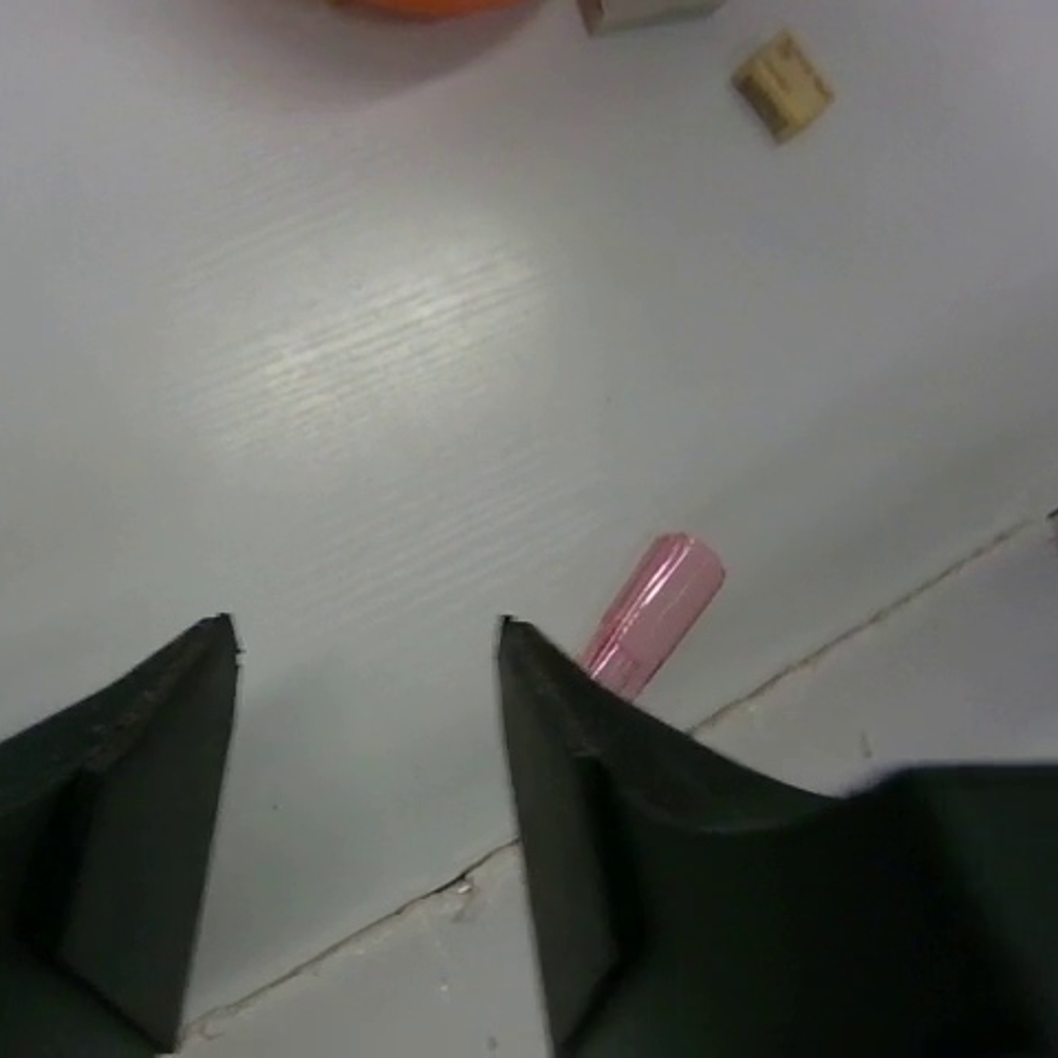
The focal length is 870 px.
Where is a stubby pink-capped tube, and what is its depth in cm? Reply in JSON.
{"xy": [675, 583], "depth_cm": 30.6}
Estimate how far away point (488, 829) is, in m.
0.296
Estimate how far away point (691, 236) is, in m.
0.316
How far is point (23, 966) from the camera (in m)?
0.065
